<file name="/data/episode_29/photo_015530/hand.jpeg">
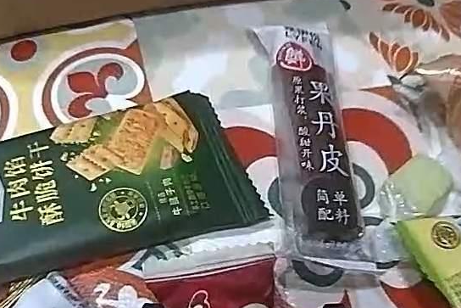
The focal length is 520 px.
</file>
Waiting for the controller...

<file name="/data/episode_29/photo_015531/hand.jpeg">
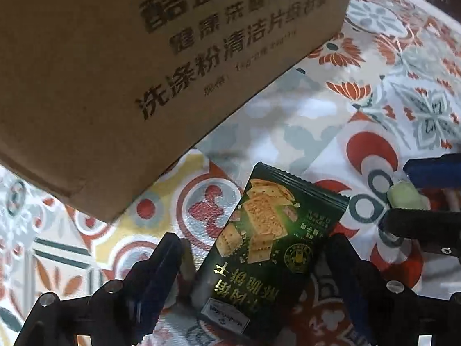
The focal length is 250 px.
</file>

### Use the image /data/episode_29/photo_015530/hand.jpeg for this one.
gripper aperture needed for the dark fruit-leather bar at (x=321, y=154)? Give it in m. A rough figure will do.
Around 0.02 m, I'd say.

